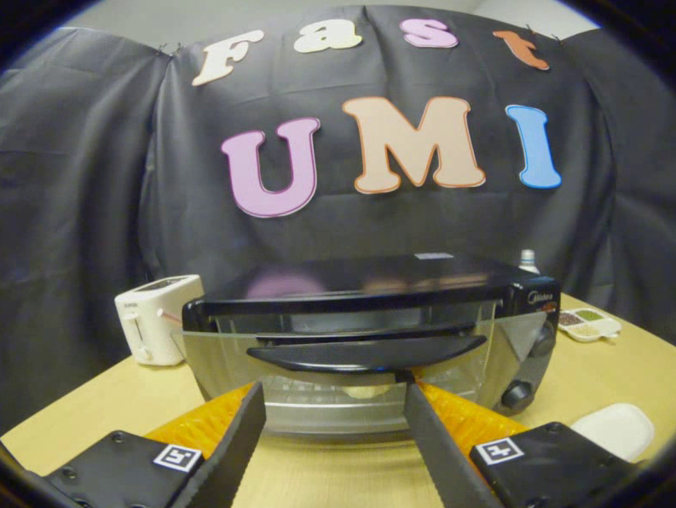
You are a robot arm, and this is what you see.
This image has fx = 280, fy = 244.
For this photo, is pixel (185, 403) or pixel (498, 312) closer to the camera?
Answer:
Pixel (498, 312).
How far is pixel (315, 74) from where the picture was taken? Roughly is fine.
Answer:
About 0.70 metres.
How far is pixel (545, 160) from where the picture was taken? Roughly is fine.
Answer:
About 0.62 metres.
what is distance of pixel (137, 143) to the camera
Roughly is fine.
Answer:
About 0.74 metres.
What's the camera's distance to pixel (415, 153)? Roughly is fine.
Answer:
About 0.68 metres.
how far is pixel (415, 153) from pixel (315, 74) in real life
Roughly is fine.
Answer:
About 0.44 metres.
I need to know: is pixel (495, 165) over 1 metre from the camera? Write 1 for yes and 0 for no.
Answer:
0
